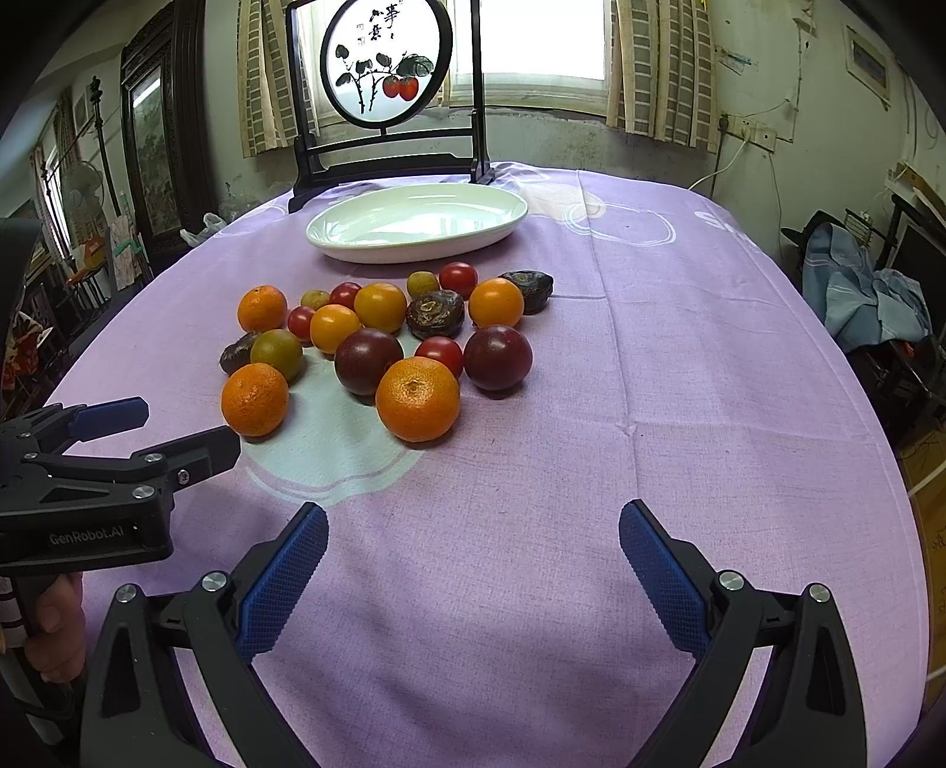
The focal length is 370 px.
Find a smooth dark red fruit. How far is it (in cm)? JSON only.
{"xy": [497, 355], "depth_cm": 19.3}
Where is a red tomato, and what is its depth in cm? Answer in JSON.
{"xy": [444, 350], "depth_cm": 20.8}
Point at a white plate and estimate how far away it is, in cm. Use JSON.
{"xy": [421, 222], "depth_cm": 40.8}
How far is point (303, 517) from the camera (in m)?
0.096
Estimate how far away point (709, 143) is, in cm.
65.2
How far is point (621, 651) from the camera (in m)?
0.110
